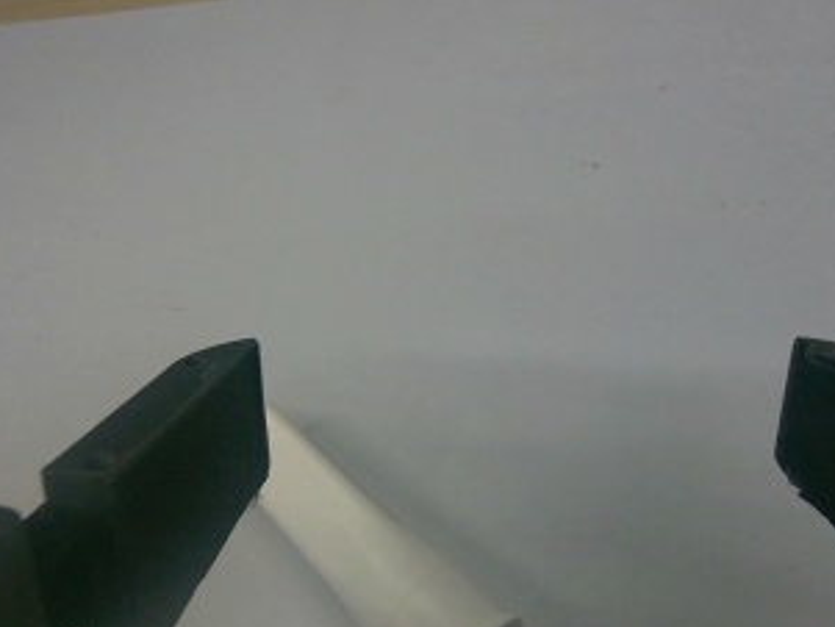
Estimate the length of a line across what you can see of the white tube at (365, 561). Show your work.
Actual size ≈ 2.0 cm
Opposite edges: (338, 594), (397, 524)
Size in pixels = sqrt((397 - 338)^2 + (594 - 524)^2) = 92 px
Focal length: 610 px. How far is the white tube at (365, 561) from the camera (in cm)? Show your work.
Distance from the camera = focal length * actual size / size in pixels = 610 * 2.0 / 92 = 13.3 cm
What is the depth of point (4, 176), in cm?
31.3
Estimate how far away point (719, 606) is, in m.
0.134
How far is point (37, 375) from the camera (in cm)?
22.1
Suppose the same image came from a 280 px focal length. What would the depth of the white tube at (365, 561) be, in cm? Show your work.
Distance from the camera = focal length * actual size / size in pixels = 280 * 2.0 / 92 = 6.1 cm
